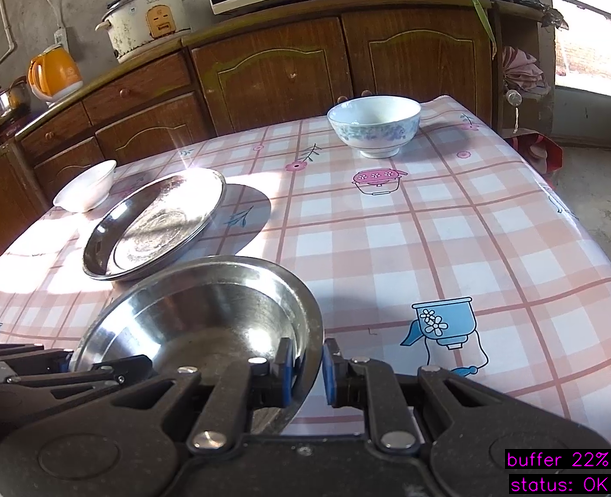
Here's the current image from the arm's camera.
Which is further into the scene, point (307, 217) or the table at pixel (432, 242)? point (307, 217)
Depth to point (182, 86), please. 742 millimeters
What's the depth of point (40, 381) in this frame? 114 millimeters
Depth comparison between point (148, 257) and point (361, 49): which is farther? point (361, 49)
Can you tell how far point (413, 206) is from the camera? 326 millimeters
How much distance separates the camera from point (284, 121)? 791 millimeters
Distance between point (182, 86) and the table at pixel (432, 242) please 773 millimeters
